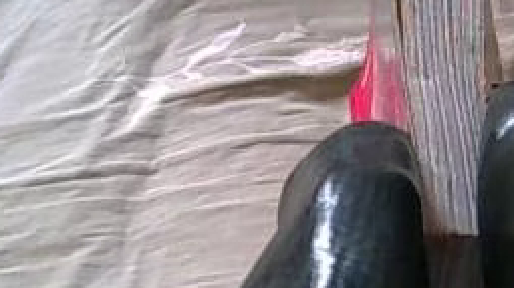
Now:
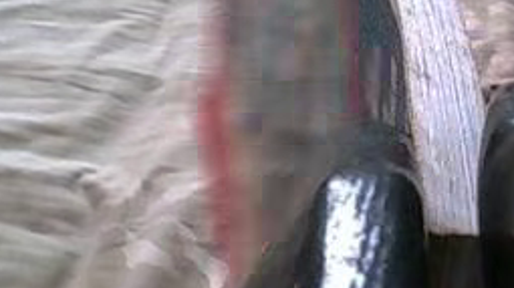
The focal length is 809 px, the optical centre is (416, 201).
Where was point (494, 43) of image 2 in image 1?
hidden
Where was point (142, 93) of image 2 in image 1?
out of view
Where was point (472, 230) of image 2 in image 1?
moved
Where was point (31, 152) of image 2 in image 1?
out of view
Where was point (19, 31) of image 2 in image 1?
out of view
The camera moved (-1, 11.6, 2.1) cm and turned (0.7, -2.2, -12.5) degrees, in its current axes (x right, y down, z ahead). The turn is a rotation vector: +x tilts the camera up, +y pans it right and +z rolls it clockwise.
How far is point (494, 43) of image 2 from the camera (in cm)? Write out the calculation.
Same point in image 1: hidden, so can't triangulate
Depth by eye ≈ 56.1 cm
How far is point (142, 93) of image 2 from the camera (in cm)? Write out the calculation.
Same point in image 1: out of view, so can't triangulate
Depth by eye ≈ 50.6 cm
